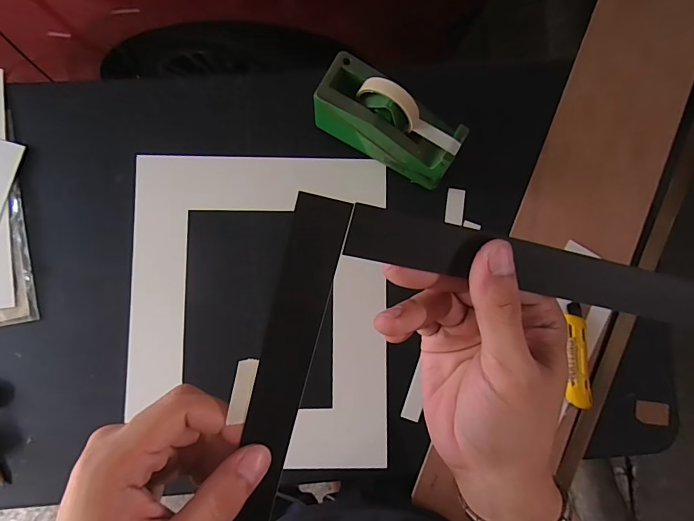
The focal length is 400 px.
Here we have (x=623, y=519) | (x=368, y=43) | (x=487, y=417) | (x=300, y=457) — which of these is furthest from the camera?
(x=623, y=519)

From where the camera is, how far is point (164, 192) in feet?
1.969

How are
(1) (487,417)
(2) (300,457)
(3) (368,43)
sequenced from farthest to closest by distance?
1. (3) (368,43)
2. (2) (300,457)
3. (1) (487,417)

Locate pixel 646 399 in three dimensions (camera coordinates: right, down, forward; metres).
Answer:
(0.439, 0.203, 0.591)

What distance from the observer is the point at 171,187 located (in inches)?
23.73

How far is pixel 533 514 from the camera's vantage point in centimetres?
20.4

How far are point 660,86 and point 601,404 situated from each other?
0.493 metres

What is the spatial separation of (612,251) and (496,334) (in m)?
0.516

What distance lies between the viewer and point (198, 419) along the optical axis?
0.193 meters

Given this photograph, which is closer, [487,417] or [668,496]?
[487,417]

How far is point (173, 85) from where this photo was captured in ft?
1.956

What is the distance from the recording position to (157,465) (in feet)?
0.632

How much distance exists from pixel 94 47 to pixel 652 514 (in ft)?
7.262

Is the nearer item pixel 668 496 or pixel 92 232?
pixel 92 232

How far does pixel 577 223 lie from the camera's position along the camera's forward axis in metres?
0.597

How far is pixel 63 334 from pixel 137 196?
221mm

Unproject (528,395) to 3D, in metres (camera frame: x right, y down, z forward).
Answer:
(0.082, 0.061, 0.182)

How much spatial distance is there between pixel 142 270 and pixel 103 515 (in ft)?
1.522

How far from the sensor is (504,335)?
0.183 meters

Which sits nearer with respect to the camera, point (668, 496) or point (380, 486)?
point (380, 486)

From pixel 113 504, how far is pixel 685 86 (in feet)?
2.802

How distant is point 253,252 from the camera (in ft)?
1.923

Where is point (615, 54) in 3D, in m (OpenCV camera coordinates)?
(0.420, -0.322, 0.632)
